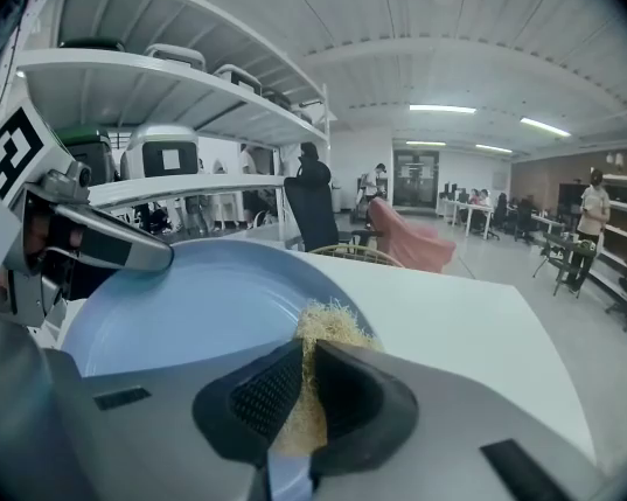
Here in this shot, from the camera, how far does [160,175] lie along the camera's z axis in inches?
20.72

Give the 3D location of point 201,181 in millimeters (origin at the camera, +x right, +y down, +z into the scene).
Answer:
(-402, -251, 556)

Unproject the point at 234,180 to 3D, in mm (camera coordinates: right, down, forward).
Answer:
(-336, -300, 691)

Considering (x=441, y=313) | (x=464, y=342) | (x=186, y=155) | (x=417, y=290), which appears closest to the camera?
(x=464, y=342)

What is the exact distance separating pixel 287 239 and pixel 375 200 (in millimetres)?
749

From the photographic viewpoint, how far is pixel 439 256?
1179 millimetres

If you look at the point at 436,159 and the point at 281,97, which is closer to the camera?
the point at 281,97

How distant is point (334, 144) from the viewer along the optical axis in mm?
4576

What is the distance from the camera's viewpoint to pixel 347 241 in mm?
1896

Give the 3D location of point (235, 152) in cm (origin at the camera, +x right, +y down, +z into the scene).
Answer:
(-160.6, -204.1, 324.0)

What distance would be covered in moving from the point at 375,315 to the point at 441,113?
4.958m

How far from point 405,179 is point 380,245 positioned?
15.291ft

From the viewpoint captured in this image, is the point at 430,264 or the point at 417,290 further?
the point at 430,264

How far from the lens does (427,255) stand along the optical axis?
3.957ft

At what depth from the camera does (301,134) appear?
132.8cm

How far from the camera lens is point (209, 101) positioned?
641mm

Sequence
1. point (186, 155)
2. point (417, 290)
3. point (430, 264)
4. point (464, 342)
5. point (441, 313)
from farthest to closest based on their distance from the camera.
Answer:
point (430, 264) > point (186, 155) > point (417, 290) > point (441, 313) > point (464, 342)

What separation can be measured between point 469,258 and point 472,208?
1794 millimetres

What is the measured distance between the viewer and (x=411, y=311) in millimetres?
247

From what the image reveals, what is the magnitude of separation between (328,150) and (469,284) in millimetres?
1627

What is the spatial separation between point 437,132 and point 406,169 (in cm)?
141.5

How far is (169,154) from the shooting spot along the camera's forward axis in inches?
21.06

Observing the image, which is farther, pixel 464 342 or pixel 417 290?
pixel 417 290
